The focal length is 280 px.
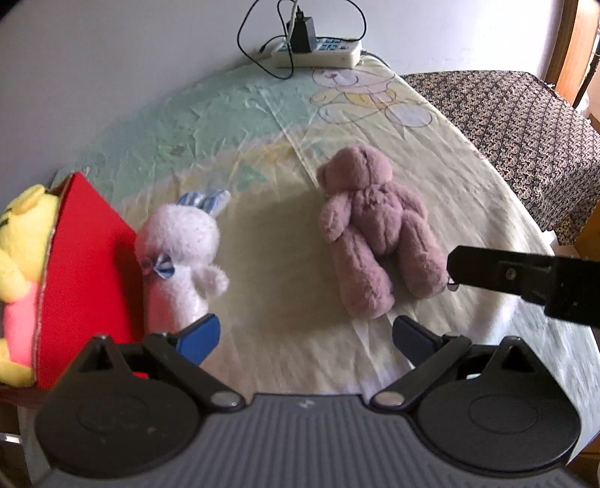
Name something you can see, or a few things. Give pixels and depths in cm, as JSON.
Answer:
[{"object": "bed", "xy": [375, 360], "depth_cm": 19.7}, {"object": "white power strip", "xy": [319, 54], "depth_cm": 40.1}, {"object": "white bunny", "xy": [180, 255], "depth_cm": 20.8}, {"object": "red box", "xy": [86, 263], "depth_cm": 17.6}, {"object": "pink teddy bear", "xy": [375, 233], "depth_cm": 21.0}]

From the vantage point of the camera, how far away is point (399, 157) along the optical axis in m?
0.293

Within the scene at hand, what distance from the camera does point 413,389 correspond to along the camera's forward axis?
0.206 feet

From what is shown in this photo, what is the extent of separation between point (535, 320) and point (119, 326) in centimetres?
36.8

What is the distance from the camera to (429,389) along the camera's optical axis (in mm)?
64

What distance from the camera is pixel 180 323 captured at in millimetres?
190

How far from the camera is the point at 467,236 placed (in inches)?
9.26

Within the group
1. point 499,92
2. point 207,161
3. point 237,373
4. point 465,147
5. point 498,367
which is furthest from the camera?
point 499,92

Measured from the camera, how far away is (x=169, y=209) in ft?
0.695

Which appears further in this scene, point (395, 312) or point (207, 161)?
point (207, 161)

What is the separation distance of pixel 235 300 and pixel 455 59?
2.722 ft

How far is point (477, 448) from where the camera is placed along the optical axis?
37mm

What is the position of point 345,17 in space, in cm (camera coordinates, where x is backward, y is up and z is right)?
(-44.1, 50.0, 7.6)

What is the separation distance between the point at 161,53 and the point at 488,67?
912 millimetres

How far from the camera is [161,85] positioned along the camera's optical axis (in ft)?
1.468

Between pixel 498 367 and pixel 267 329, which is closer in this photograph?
pixel 498 367

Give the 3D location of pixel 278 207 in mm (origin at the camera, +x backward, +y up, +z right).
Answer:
(-281, 43, -32)

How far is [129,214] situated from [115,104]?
0.338m
